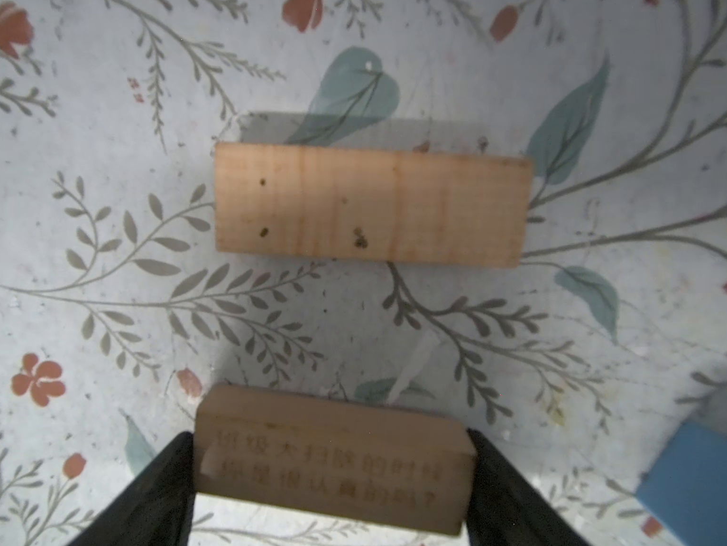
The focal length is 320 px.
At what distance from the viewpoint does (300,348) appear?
96 mm

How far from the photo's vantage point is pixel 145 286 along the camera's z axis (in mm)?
89

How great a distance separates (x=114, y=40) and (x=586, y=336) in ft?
0.507

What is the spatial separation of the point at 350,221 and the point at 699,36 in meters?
0.102

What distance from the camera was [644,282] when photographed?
0.102 meters

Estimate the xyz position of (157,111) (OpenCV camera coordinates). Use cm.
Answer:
(-5.7, -4.1, 8.1)

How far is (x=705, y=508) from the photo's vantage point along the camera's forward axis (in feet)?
0.326

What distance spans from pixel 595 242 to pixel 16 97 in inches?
6.54

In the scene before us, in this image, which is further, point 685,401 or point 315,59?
point 685,401

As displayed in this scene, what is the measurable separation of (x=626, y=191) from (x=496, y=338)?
0.052m

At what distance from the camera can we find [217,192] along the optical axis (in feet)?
0.238

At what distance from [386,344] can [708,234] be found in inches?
3.75

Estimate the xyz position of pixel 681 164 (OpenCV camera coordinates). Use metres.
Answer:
(0.086, -0.028, 0.097)

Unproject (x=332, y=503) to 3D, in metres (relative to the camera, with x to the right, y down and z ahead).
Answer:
(-0.009, 0.057, 0.085)

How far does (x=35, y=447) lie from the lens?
9.4 cm

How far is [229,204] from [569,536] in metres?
0.093

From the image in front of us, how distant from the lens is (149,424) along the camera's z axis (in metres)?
0.096

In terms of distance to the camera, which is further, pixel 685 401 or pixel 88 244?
pixel 685 401

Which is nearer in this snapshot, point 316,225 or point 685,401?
point 316,225

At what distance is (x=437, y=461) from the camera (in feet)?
0.278

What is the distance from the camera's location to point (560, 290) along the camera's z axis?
0.100 metres
